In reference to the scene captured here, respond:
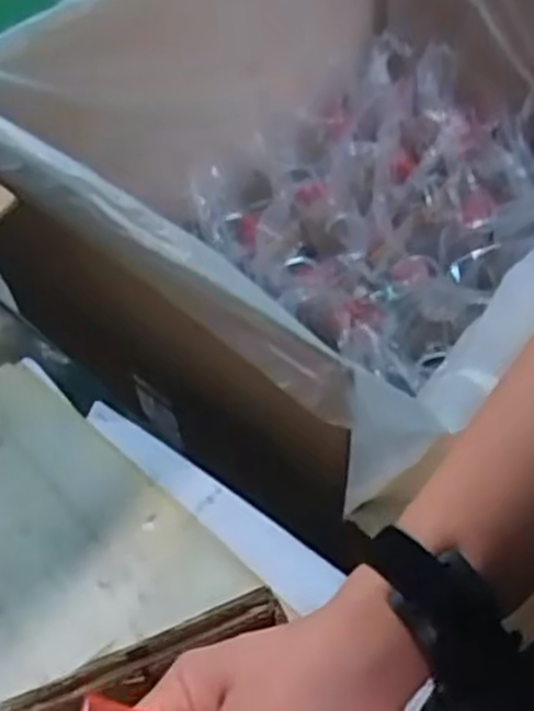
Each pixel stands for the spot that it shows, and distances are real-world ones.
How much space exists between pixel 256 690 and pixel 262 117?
709mm

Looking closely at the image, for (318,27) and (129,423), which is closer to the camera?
(129,423)

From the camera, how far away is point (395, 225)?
2.947ft

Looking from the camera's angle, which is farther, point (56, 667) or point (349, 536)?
point (349, 536)

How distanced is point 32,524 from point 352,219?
1.706ft

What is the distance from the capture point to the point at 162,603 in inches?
20.81

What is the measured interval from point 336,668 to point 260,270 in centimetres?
57.9

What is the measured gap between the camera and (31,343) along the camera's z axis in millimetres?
658

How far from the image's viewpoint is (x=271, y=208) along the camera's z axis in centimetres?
85.8

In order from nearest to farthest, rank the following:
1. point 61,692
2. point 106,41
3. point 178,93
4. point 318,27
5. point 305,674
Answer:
1. point 305,674
2. point 61,692
3. point 106,41
4. point 178,93
5. point 318,27

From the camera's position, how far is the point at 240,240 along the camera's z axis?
3.092ft

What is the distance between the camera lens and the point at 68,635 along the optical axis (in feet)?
1.724

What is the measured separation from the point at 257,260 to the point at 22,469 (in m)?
0.373

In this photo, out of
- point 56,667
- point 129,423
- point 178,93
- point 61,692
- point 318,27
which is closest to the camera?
point 61,692

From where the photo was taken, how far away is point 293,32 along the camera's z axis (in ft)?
2.934

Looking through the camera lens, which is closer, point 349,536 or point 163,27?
point 349,536

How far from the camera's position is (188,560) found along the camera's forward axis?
1.768 ft

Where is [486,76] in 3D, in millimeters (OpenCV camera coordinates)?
(263, -334, 1032)

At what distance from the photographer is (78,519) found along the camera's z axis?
1.843 feet

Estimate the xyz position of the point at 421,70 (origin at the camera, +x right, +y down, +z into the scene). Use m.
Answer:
(0.178, -0.327, 0.993)

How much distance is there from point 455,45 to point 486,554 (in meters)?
0.823

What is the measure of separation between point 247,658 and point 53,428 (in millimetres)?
305

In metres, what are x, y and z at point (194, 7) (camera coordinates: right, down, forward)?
(-0.062, -0.299, 0.748)
